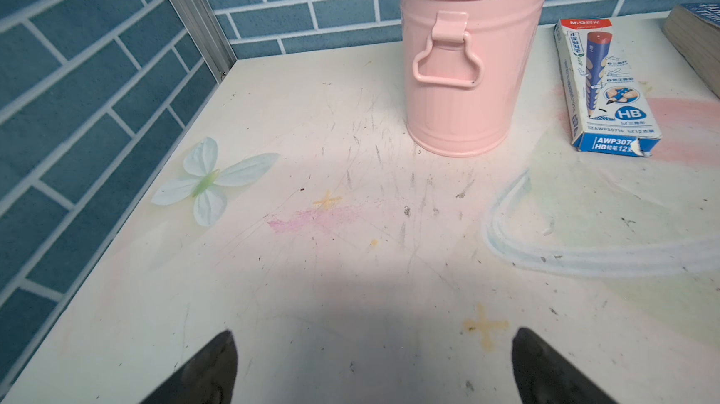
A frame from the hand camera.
Operator: quick check: the dark blue brick at pixel (62, 263) left or right of the tool tip
Reply in plain English.
Robot: Left, judging by the image.
Operator: How far in front of the tool tip does the dark blue brick at pixel (62, 263) sit along the approach axis, ignoring sideways offset? Reply in plain English.
Robot: 13.5 cm.
